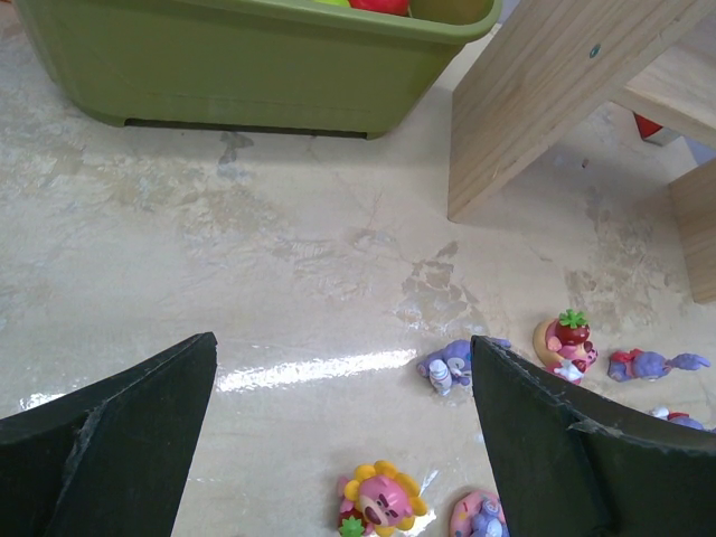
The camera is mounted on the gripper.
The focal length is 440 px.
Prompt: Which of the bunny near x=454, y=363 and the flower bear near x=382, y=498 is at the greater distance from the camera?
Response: the bunny

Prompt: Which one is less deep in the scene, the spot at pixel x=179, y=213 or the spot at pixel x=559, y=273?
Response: the spot at pixel x=179, y=213

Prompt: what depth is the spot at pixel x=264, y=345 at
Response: roughly 36.0 centimetres

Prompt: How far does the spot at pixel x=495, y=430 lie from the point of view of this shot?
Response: roughly 12.3 centimetres

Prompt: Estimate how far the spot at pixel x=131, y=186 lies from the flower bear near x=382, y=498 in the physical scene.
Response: roughly 31.9 centimetres

